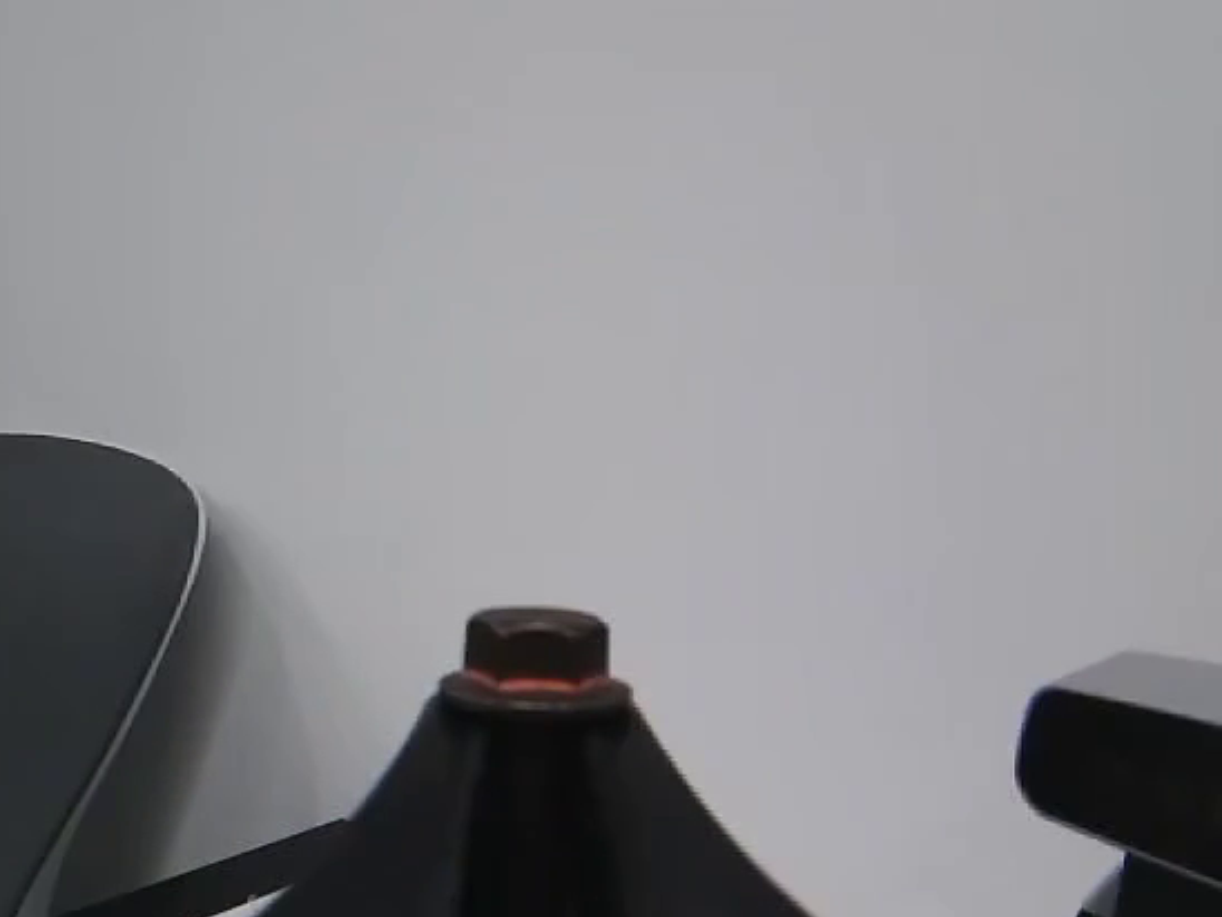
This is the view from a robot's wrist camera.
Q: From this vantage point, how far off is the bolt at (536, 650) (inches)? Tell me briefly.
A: Relative to the camera, the bolt at (536, 650) sits at a depth of 4.5 in.
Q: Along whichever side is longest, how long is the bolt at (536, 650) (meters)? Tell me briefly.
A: Judging from the image, the bolt at (536, 650) is about 0.015 m long.
